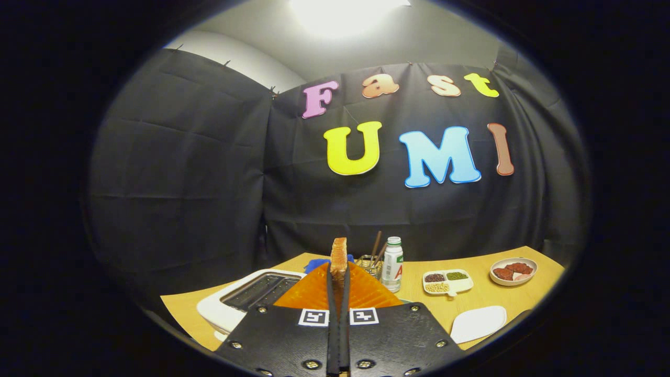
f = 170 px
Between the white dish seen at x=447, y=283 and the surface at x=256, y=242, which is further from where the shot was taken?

The surface at x=256, y=242.

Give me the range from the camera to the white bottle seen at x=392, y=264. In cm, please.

41.9cm.

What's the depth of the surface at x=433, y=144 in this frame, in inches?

26.4in.

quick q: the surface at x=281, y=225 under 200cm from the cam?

Yep.

